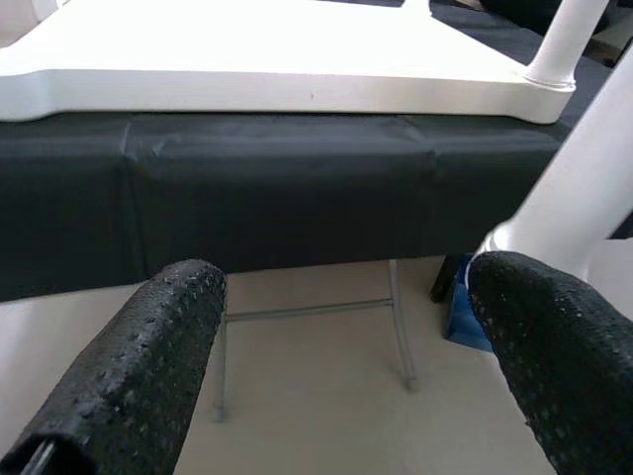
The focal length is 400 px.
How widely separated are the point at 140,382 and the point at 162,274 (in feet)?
0.094

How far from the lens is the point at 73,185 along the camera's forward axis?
0.238 m

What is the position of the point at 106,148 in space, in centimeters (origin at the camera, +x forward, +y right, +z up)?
(24.4, -13.1, 5.5)

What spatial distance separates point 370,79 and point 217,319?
273mm

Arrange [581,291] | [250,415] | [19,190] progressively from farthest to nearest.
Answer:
1. [250,415]
2. [19,190]
3. [581,291]

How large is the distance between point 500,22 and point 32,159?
3.180 feet

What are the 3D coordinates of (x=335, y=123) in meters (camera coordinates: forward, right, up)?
(0.309, 0.013, 0.089)

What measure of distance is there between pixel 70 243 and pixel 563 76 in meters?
0.421

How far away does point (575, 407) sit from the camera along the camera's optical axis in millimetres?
64

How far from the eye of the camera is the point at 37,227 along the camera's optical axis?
243 millimetres

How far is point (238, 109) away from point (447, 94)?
0.582 feet

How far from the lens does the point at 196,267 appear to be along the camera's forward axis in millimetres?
90

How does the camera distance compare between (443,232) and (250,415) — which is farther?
(250,415)

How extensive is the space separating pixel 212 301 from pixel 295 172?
18.6 cm

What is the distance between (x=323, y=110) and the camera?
1.069 ft

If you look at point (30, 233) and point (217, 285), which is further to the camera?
point (30, 233)

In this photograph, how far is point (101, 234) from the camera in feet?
0.833

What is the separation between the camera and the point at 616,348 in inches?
2.41

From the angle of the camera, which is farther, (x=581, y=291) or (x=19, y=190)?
(x=19, y=190)

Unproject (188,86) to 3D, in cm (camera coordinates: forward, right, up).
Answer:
(28.6, -9.4, 10.8)

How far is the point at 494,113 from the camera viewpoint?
1.208 ft

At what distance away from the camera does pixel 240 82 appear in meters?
0.292

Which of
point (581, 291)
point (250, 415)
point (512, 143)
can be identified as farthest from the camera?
point (250, 415)
